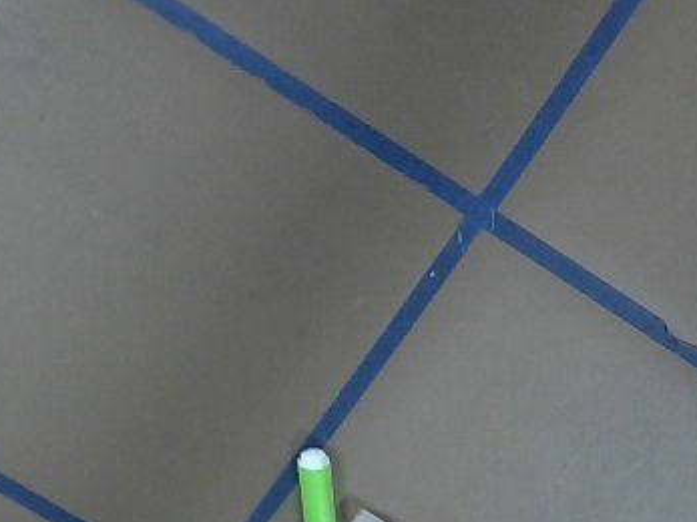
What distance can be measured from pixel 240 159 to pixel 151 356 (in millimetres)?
102

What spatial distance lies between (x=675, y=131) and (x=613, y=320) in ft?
0.29

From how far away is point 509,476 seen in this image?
0.46 metres

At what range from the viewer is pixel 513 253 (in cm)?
43.7

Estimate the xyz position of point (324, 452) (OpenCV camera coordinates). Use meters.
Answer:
(-0.012, 0.093, 0.450)

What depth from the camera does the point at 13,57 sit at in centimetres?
40.7

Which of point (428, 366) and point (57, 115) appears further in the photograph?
point (428, 366)

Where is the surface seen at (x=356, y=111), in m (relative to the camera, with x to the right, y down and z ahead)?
(0.003, -0.066, 0.421)

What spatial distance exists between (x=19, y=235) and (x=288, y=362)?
138 millimetres

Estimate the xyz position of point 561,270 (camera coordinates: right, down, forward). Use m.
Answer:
(0.097, 0.005, 0.440)

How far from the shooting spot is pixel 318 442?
450mm

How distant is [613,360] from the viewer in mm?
450

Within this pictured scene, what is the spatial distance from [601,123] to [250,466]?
0.23 meters

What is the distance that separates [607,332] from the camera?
447 mm

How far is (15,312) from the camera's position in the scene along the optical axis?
42.9 cm

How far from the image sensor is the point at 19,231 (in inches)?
16.61

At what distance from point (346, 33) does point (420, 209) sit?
8.4 centimetres

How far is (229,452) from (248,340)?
58 millimetres

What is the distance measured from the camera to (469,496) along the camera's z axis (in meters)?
0.46

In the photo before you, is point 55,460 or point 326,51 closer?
point 326,51

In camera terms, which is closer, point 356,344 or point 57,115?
point 57,115
